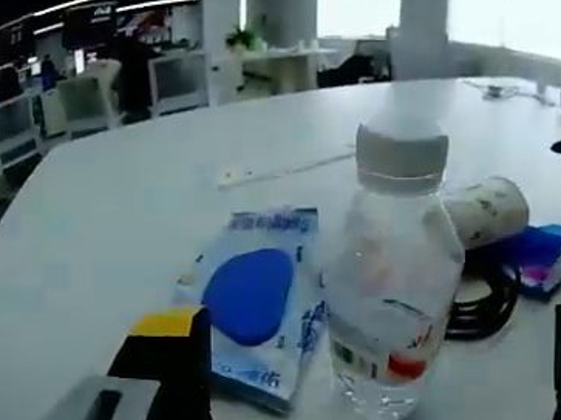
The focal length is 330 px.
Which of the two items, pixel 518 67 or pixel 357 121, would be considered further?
pixel 518 67

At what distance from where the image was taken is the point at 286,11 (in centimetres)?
489.1

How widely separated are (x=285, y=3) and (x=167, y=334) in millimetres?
5944

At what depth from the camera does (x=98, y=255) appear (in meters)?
0.360

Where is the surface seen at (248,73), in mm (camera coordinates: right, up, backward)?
(-631, 2226, -5156)

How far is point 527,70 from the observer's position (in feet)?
5.770

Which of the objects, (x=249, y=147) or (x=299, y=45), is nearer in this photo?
(x=249, y=147)

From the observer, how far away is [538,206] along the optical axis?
339 millimetres

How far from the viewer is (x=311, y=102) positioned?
938mm

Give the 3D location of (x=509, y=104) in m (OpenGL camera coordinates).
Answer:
(0.741, 0.345, -0.848)

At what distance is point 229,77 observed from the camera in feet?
9.938

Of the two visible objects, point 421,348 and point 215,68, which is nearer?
point 421,348

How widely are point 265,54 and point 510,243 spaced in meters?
3.326

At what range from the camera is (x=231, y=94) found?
3.070m

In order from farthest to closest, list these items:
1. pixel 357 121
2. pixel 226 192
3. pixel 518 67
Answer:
pixel 518 67 > pixel 357 121 > pixel 226 192

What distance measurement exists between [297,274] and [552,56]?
98.43 inches

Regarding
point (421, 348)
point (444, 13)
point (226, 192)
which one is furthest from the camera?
point (444, 13)

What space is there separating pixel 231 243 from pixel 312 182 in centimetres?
18.0

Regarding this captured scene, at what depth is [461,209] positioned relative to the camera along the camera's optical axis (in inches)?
9.65

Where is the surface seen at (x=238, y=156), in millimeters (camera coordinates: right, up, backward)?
(-78, 95, -595)

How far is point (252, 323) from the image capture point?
247 millimetres

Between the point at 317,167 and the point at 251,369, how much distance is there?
1.202ft

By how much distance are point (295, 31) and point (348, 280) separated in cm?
547.2
